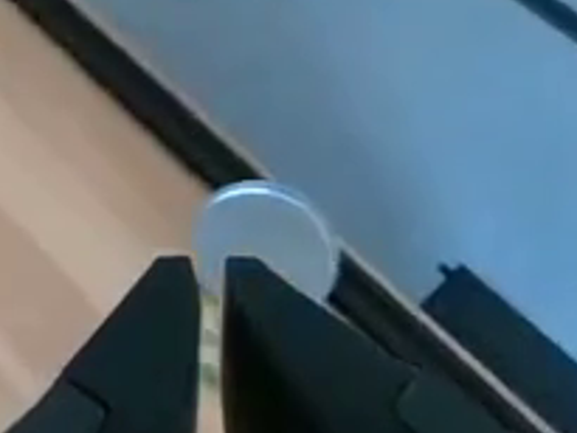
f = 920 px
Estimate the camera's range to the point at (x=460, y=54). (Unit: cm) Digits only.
176.1
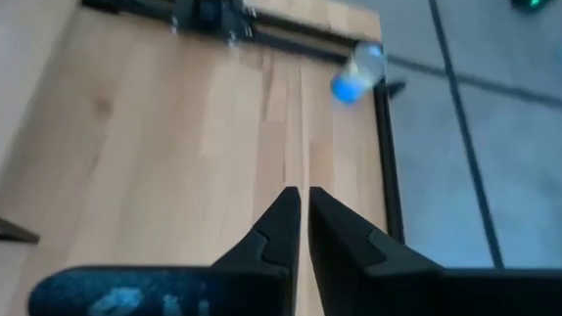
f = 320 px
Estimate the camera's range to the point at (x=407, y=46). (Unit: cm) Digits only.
212.5
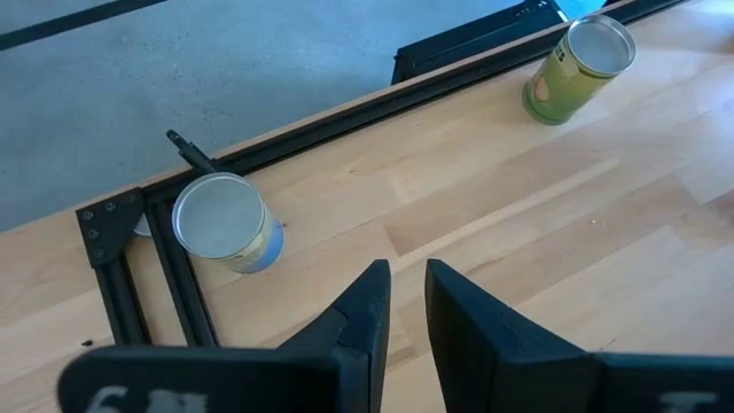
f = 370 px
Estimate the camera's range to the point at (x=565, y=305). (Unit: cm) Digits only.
37.8
